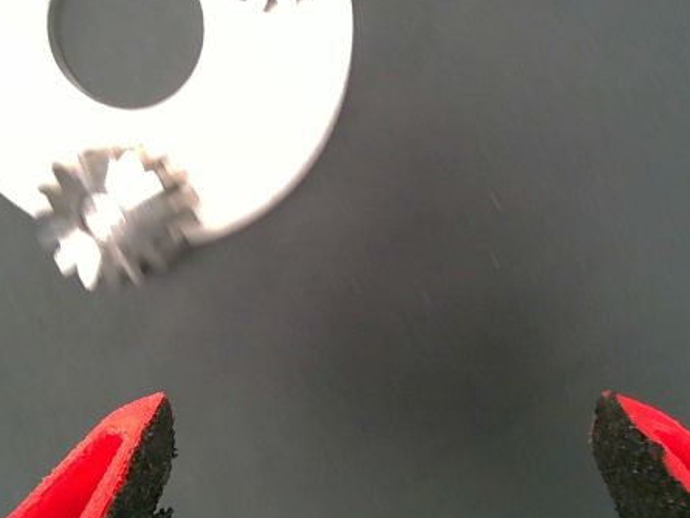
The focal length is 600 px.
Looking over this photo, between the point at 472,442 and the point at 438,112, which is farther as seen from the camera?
the point at 472,442

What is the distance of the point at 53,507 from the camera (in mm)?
72

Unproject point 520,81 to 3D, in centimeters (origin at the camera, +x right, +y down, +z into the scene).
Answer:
(5.6, -5.7, 19.3)

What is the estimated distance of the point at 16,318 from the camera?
21.2 centimetres

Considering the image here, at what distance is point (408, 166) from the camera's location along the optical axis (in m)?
0.200

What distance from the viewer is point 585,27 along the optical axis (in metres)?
0.189

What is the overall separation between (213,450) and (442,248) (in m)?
0.118

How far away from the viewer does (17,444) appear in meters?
0.225

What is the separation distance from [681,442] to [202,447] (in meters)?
0.187

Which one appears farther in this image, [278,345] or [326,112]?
[278,345]

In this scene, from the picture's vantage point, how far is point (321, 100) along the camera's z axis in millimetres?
189

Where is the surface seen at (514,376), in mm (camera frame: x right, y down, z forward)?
(62, 43, 221)

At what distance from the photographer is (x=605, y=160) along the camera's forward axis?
0.655 feet

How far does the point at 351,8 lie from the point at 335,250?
77mm

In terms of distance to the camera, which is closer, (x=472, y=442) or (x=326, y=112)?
(x=326, y=112)

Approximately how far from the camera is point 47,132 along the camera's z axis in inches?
7.49

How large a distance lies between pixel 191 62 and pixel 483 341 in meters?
0.138

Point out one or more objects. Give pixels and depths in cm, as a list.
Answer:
- seated gear (118, 216): 17.0 cm
- disc (272, 93): 18.9 cm
